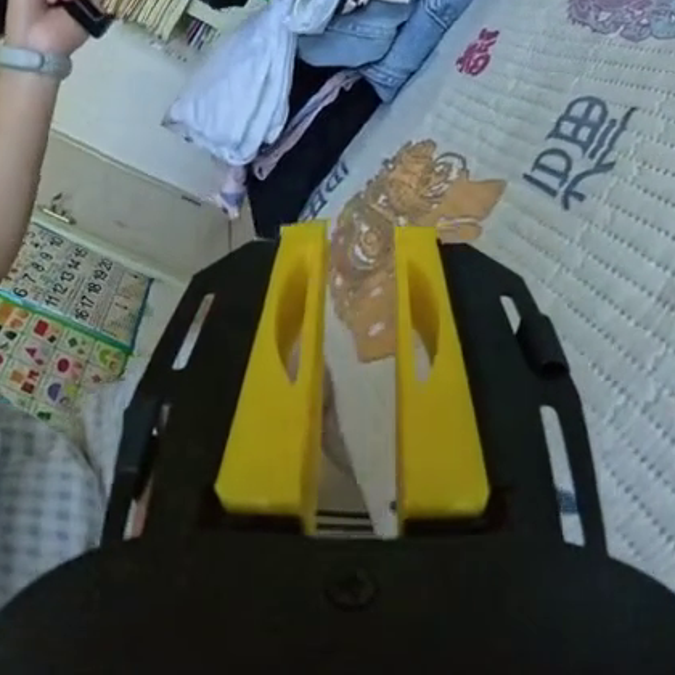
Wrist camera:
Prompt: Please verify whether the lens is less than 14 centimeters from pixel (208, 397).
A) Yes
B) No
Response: A

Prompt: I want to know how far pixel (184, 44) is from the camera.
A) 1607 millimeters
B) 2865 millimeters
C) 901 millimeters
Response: A

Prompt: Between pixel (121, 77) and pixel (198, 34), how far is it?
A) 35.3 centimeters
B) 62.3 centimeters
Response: B

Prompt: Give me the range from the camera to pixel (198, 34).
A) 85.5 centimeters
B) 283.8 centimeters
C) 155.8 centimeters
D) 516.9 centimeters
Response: C

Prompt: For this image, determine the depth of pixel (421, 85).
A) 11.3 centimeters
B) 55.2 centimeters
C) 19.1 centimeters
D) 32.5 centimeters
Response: D

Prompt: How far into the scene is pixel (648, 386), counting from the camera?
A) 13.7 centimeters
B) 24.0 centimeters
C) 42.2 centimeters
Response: A

